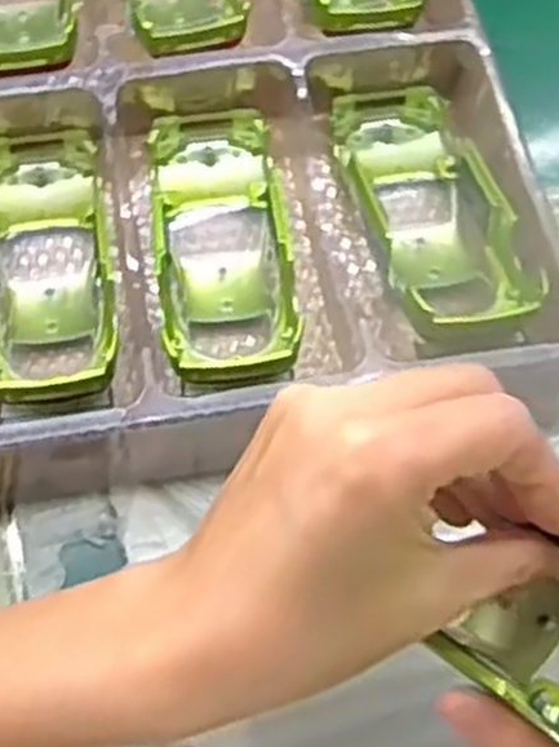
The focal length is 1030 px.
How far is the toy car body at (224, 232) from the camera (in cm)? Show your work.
Endpoints: (209, 116), (236, 384)
Physical size ~ 11.0 cm
Size in the image = sqrt((236 - 209)**2 + (384 - 116)**2) = 269 px
Depth = focal length * physical size / size in the image = 1030 * 11.0 / 269 = 42.1 cm
